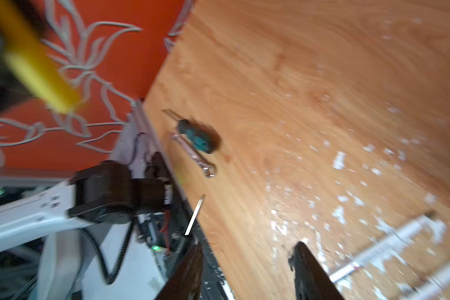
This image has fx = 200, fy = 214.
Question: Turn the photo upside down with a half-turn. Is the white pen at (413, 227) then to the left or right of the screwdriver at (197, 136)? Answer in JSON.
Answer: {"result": "left"}

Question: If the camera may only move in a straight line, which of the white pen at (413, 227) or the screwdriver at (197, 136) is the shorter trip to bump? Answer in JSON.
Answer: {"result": "the white pen"}

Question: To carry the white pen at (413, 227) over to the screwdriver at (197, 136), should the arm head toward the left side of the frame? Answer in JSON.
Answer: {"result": "yes"}

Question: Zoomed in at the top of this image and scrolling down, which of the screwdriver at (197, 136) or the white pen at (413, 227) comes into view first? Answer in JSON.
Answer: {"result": "the screwdriver"}

